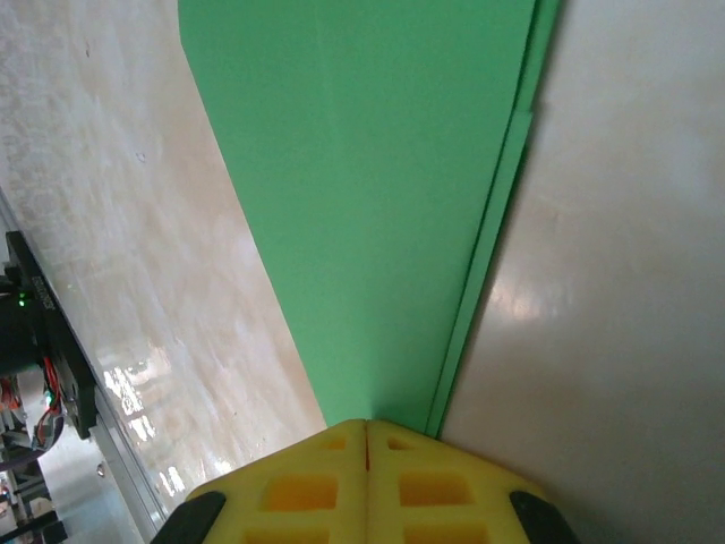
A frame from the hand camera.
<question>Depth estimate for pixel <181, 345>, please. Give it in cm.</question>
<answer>Maybe 16.5 centimeters.</answer>
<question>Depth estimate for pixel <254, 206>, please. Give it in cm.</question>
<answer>Maybe 10.9 centimeters.</answer>
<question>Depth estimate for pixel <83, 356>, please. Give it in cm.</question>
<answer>Maybe 30.7 centimeters.</answer>
